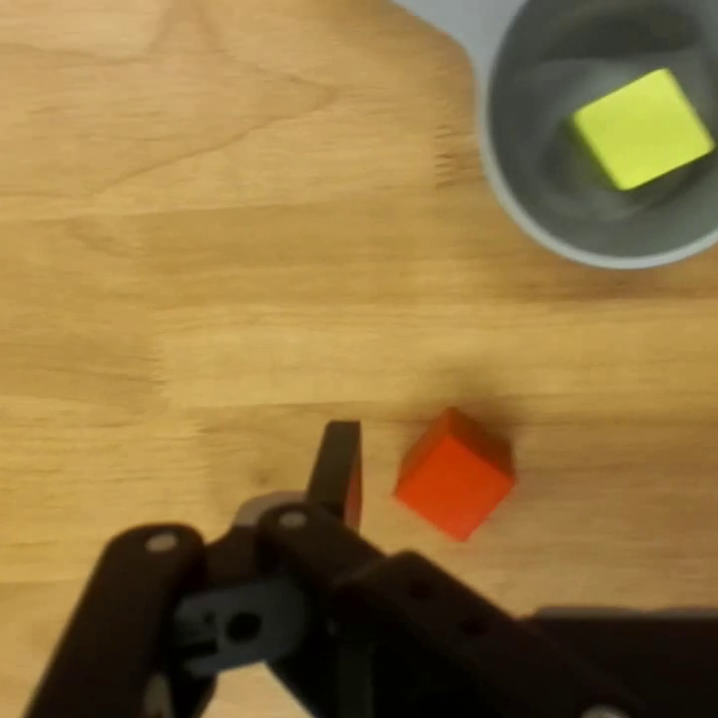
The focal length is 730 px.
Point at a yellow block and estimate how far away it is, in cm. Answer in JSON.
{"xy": [644, 131], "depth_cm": 21.7}
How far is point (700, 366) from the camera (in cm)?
27.4
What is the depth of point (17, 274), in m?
0.28
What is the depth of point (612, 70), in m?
0.24
